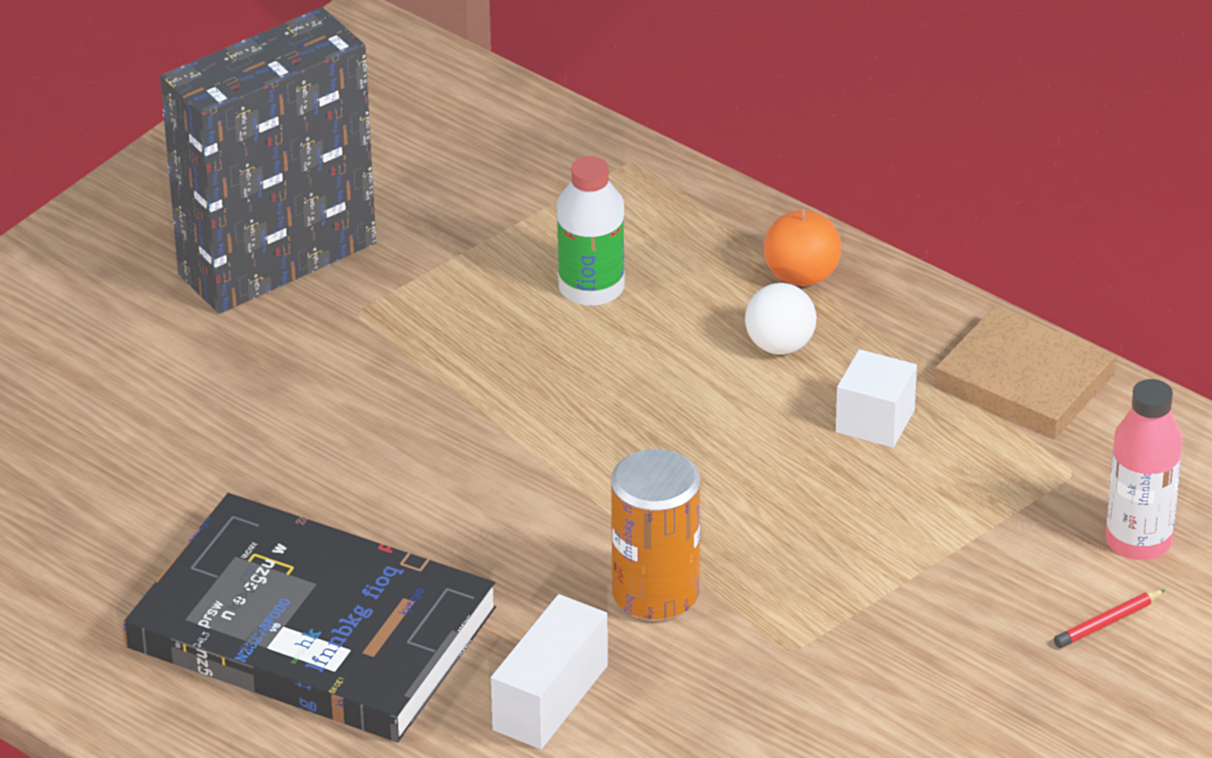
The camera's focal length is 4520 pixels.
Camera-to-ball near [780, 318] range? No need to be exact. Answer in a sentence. From where the picture was taken, the ball near [780, 318] is about 12 feet away.
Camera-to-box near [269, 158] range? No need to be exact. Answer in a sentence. From where the picture was taken, the box near [269, 158] is about 12 feet away.
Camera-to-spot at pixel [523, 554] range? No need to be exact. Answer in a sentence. From where the picture was taken, the spot at pixel [523, 554] is about 11 feet away.
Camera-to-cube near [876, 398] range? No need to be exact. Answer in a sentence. From where the picture was taken, the cube near [876, 398] is about 12 feet away.
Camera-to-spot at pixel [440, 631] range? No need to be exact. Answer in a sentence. From where the picture was taken, the spot at pixel [440, 631] is about 11 feet away.
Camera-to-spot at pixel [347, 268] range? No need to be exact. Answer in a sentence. From where the picture was taken, the spot at pixel [347, 268] is about 12 feet away.
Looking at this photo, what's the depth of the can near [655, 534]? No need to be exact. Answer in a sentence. The image puts the can near [655, 534] at a depth of 11 feet.
